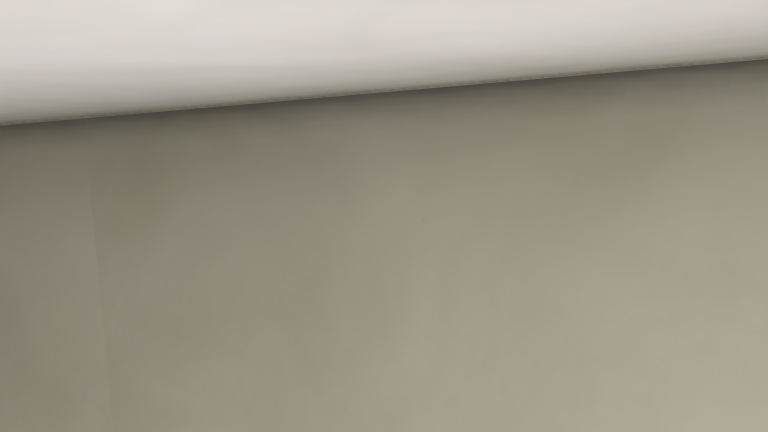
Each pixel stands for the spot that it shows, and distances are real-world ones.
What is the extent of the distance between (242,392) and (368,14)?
2.313 feet

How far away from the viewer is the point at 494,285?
30.08 inches

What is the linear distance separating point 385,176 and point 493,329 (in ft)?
0.731

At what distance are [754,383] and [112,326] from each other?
851 millimetres

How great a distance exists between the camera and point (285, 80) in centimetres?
60.8

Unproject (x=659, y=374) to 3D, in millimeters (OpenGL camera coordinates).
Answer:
(296, -171, -707)

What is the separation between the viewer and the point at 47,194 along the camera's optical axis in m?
1.010

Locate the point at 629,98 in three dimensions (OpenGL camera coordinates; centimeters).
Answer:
(25.7, 12.3, -68.7)

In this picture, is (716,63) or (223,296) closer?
(716,63)

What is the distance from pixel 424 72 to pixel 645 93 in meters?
0.247

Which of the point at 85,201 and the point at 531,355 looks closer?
the point at 531,355

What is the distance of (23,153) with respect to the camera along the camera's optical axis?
101.9cm

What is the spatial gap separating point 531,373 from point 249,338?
38.2 cm

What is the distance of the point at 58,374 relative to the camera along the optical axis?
1.045 metres

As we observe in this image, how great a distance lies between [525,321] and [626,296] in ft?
0.375

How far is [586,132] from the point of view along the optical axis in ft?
2.320

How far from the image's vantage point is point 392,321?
818 mm

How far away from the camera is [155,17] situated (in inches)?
12.34

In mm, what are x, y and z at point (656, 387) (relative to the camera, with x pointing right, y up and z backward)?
(294, -185, -710)

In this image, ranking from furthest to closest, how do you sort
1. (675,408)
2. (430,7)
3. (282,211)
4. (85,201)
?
1. (85,201)
2. (282,211)
3. (675,408)
4. (430,7)

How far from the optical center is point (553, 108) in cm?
71.7

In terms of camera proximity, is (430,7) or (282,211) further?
(282,211)

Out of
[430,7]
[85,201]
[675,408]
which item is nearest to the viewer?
[430,7]
